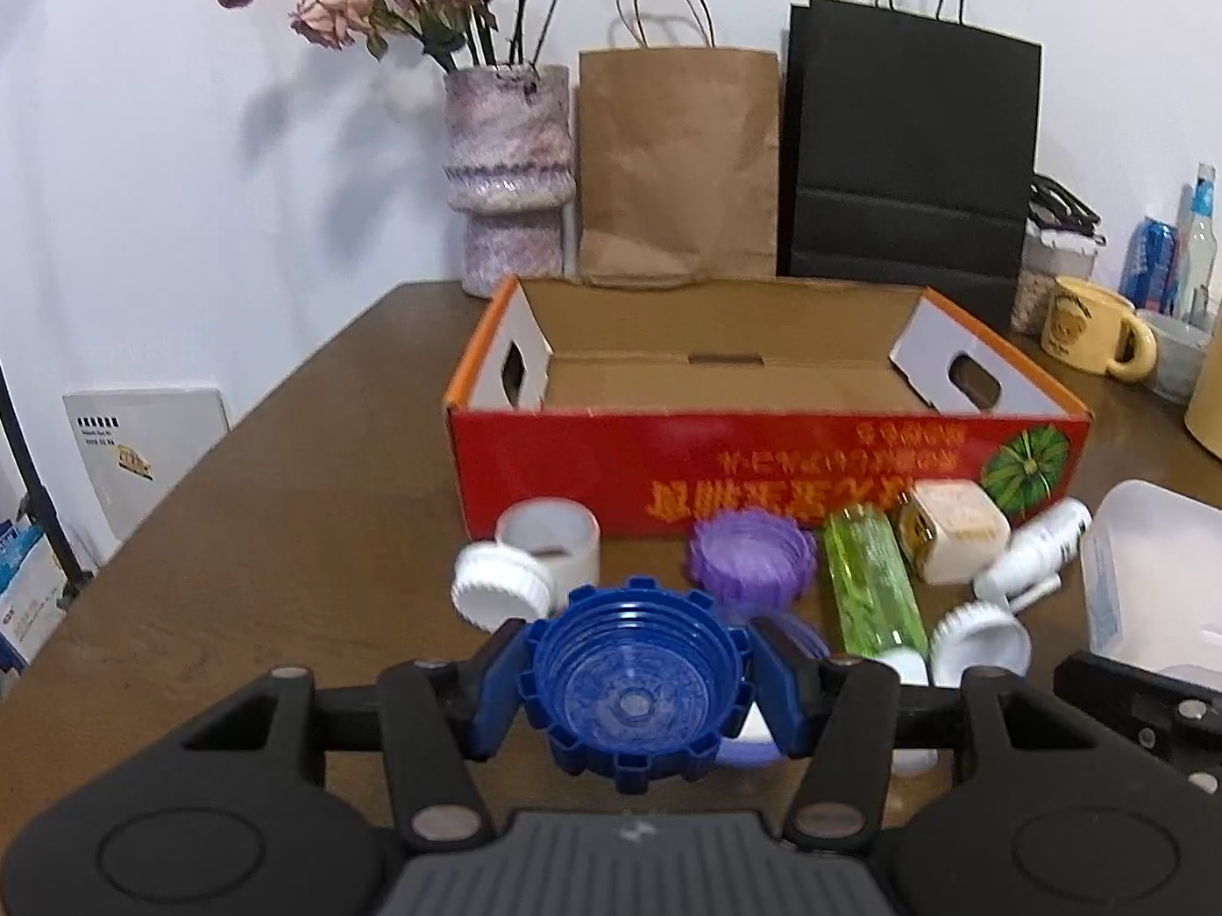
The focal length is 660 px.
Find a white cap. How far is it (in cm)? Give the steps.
Pixel: (497, 585)
Edge pixels: (453, 580), (552, 598)
Size in pixels = √((552 - 453)² + (598 - 580)²) = 101 px
True size ≈ 3.9 cm
Distance = focal length · true size / size in pixels = 660 · 3.9 / 101 = 25.5 cm
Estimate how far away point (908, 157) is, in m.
0.556
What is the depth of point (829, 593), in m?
0.286
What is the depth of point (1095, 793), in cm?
5.4
